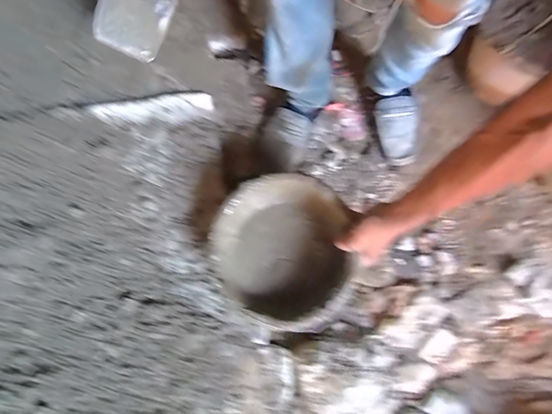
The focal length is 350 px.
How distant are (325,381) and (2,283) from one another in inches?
22.85

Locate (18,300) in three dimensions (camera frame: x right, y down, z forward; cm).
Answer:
(-44.1, 16.1, 60.2)

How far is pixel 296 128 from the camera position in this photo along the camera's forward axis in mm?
764

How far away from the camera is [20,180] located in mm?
635

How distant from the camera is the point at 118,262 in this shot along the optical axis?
26.35 inches

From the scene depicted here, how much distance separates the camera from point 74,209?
0.660 m

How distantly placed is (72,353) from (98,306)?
0.275 ft

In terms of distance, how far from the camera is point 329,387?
0.603 metres

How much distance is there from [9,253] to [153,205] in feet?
0.811

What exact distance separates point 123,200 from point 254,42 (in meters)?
0.507

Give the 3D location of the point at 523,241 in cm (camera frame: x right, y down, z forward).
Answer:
(55.9, 7.7, 76.7)

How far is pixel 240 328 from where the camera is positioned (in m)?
0.673

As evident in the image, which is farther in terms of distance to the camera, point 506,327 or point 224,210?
point 506,327

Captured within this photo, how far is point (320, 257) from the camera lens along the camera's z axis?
63.8cm

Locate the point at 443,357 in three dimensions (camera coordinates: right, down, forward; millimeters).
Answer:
(345, 309, 699)

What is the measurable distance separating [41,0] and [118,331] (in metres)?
0.721

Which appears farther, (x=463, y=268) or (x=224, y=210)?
(x=463, y=268)

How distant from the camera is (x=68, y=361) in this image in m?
0.590

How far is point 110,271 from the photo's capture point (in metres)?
0.661

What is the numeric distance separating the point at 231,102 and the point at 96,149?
297 mm
